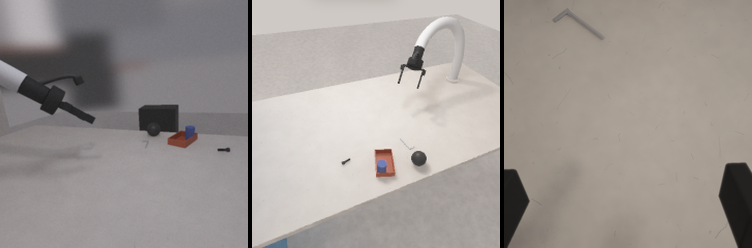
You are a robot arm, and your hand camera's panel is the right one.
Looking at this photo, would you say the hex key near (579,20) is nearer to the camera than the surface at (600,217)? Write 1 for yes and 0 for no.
0

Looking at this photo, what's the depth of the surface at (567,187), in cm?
From where the picture was taken, the surface at (567,187) is about 27.2 cm away.

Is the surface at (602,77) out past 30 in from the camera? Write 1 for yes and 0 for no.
0

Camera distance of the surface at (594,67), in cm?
From the viewpoint of this photo, the surface at (594,67) is 33.2 cm away.

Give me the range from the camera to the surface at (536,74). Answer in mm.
The camera sees the surface at (536,74) at a depth of 325 mm.

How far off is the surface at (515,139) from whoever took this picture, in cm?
The camera is separated from the surface at (515,139) by 29.2 cm.

